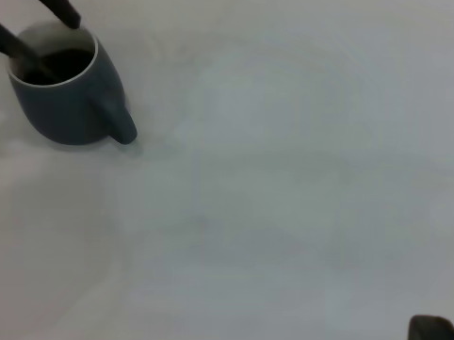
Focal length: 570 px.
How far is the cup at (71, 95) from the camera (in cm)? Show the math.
Actual span: about 11.8 cm
Edges: (41, 23), (91, 142)
Span in the image = sqrt((91 - 41)^2 + (142 - 23)^2) = 129 px
Depth = focal length * actual span / span in the image = 570 * 11.8 / 129 = 52.1 cm
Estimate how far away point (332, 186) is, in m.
0.545
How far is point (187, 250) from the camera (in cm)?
51.4
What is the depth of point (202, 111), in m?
0.587
